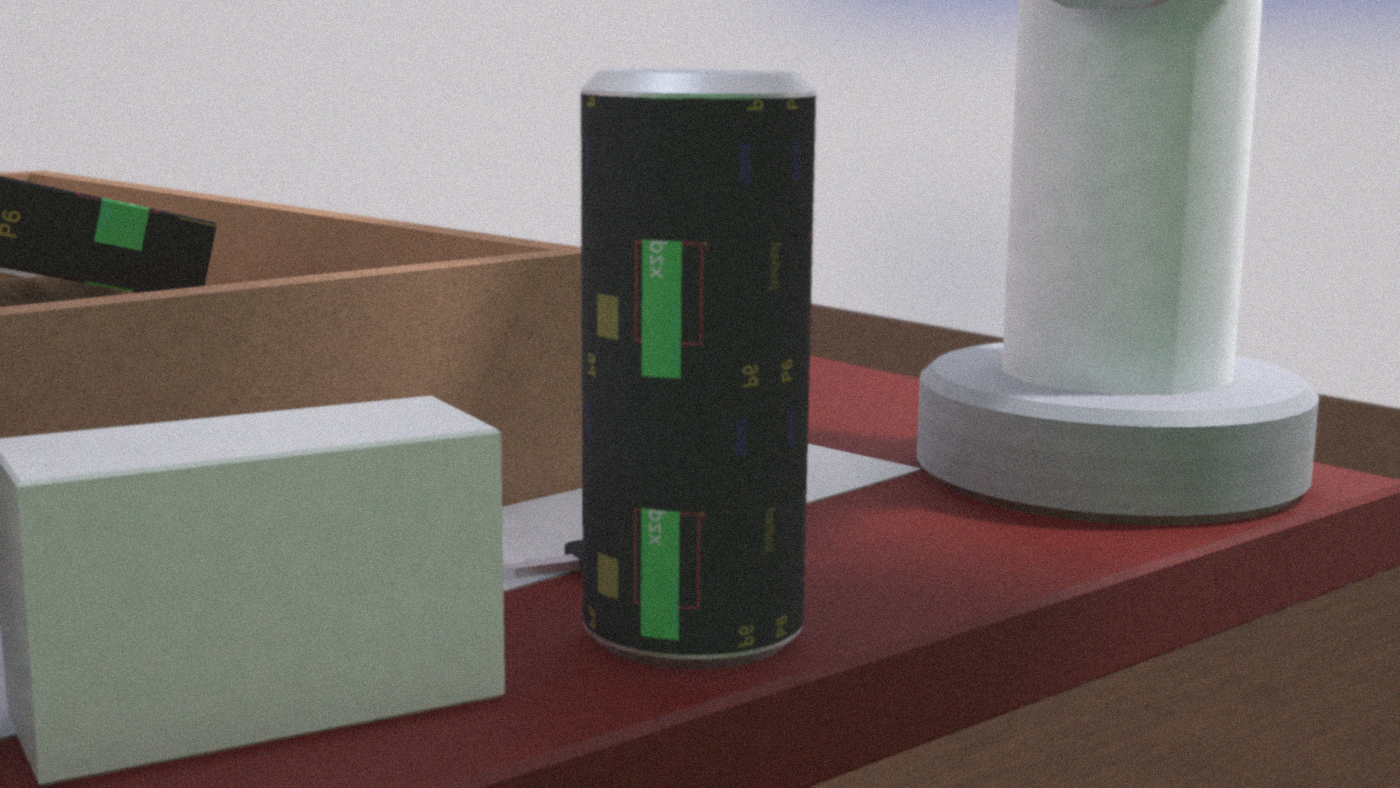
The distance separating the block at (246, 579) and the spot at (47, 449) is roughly 4.7cm.
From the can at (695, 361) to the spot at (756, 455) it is 2.6cm.
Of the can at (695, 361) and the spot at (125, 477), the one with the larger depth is the can at (695, 361).
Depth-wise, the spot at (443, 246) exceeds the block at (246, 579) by 23.9cm.
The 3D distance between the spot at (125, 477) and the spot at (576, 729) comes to 10.5cm.
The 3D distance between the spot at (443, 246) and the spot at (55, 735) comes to 27.9cm.
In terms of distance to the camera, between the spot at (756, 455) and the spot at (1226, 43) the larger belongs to the spot at (1226, 43).
